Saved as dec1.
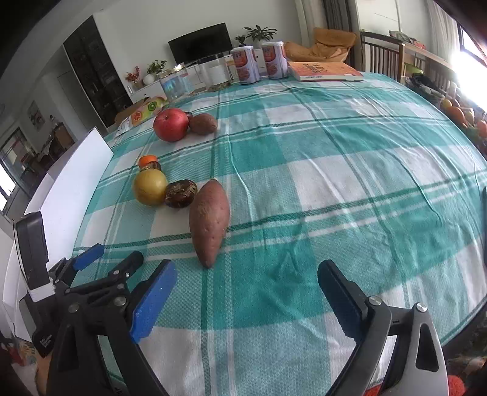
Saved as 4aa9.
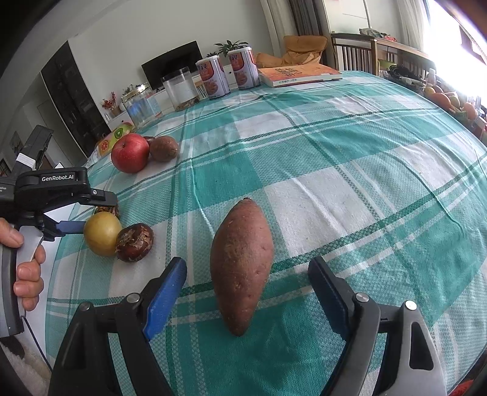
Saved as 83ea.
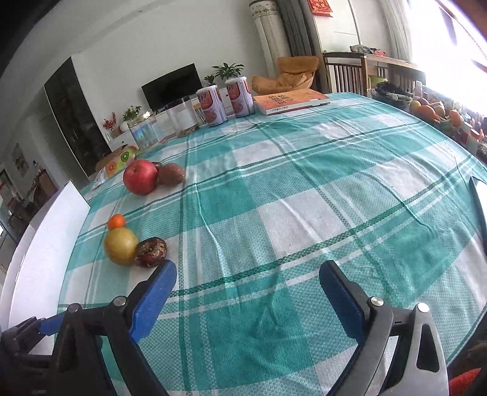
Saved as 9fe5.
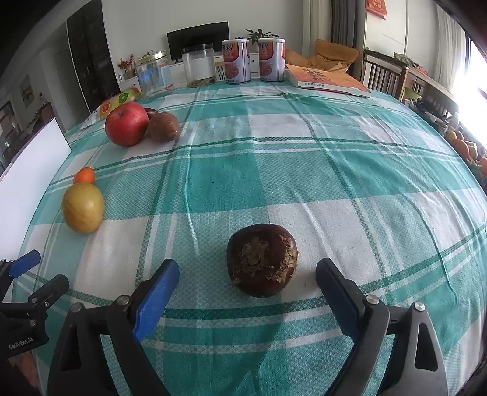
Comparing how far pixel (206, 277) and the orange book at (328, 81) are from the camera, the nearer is pixel (206, 277).
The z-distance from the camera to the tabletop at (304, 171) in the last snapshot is 17.1 cm.
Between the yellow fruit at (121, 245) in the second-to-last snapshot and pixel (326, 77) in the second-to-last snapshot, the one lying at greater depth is pixel (326, 77) in the second-to-last snapshot.
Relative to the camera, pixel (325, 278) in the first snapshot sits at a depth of 10.3 cm.
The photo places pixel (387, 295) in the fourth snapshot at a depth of 9.3 cm.
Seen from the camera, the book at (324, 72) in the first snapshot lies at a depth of 38.2 cm.
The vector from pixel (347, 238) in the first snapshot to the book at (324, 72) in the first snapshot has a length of 48.3 cm.
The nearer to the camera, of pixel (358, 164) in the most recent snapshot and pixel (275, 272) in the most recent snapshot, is pixel (275, 272) in the most recent snapshot.
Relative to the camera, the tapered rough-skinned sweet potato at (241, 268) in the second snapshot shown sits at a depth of 9.6 cm.
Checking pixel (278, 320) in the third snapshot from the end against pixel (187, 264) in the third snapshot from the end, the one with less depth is pixel (278, 320) in the third snapshot from the end.
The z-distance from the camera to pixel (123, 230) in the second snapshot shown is 15.3 cm.
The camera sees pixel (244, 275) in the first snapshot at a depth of 15.4 cm.
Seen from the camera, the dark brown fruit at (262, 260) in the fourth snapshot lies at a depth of 9.5 cm.
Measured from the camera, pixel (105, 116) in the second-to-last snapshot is 209.8 cm away.
